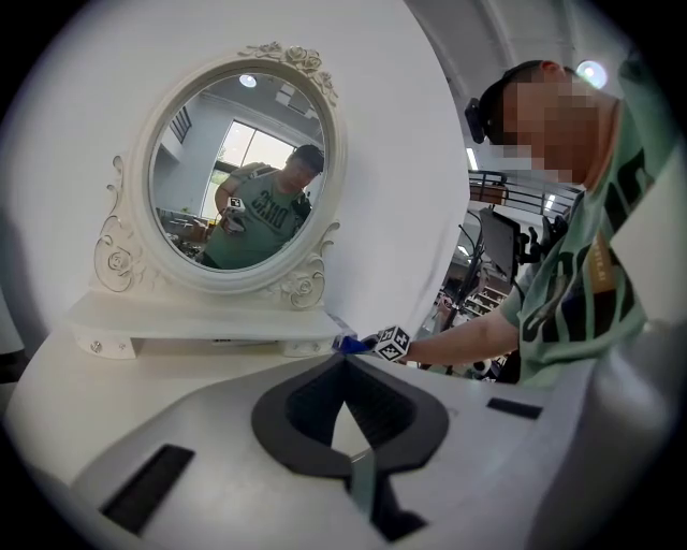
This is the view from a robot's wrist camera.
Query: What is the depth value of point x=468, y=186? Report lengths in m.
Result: 1.224 m
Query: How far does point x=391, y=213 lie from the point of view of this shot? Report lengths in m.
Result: 0.645 m
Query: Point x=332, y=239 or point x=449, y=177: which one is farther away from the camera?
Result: Point x=449, y=177
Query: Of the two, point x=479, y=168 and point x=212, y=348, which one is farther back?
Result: Point x=479, y=168
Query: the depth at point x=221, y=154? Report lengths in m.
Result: 0.280 m
